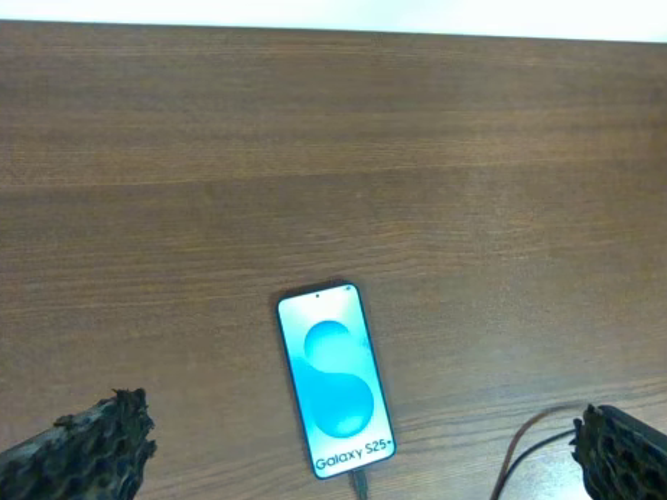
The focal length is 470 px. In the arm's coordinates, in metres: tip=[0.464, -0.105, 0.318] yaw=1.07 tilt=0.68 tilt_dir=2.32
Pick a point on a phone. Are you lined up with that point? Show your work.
Phone: pixel (321, 315)
Where the gripper would land if lowered straight down: (276, 367)
Offset right in the image ≈ 0.037 m
Offset up in the image ≈ 0.044 m
Image right, in the arm's axes = (cos(yaw), sin(yaw)) = (cos(1.07), sin(1.07)) = (0.480, 0.877)
Image up, in the arm's axes = (-sin(yaw), cos(yaw)) = (-0.877, 0.480)
Move = offset right × image right + offset up × image up = 0.037 × (0.480, 0.877) + 0.044 × (-0.877, 0.480) = (-0.021, 0.054) m
New position = tip + move = (0.464, -0.105) + (-0.021, 0.054) = (0.443, -0.051) m
Distance to move = √((-0.021)² + 0.054²) = 0.058 m
Lined up (within 0.02 m)? 0.058 ≥ 0.02, so no
